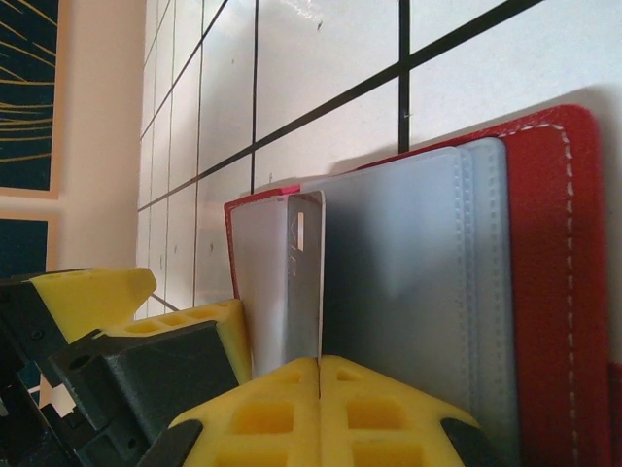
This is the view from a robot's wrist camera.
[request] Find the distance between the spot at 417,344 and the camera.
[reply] The spot at 417,344 is at a depth of 8.4 centimeters.
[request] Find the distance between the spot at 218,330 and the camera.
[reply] The spot at 218,330 is at a depth of 13.7 centimeters.
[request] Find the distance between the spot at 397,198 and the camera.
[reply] The spot at 397,198 is at a depth of 8.9 centimeters.
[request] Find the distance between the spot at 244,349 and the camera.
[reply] The spot at 244,349 is at a depth of 14.7 centimeters.
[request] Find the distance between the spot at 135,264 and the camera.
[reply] The spot at 135,264 is at a depth of 54.1 centimeters.
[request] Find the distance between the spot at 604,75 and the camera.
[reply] The spot at 604,75 is at a depth of 6.1 centimeters.
